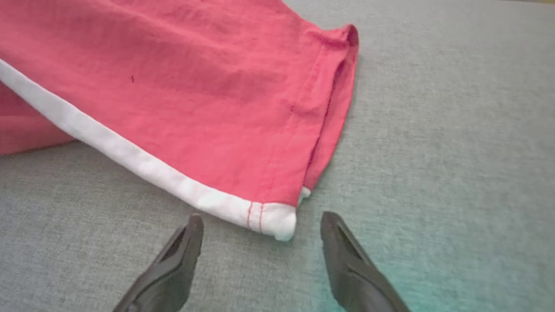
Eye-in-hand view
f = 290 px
> Taking the point at (383, 257) as the reference, how far behind it is the point at (57, 163) in depth? In centimeters, please.
4.2
> Out of the point at (526, 92) and the point at (98, 59), which is closer in?
point at (98, 59)
> What's the camera's distance to the point at (15, 85)? In centimeters, please.
12.2
> does the point at (86, 65) exceed 30 cm in distance from the camera
Write 1 for yes and 0 for no.
0
> Depth estimate for the point at (539, 196), please. In centimeters, please.
12.4
> What's the distance between the point at (98, 59) and the point at (57, 163)? In centimeters, please.
6.0
> I want to know how far the point at (383, 257) is from the point at (539, 196). In centimeters, please.
7.4
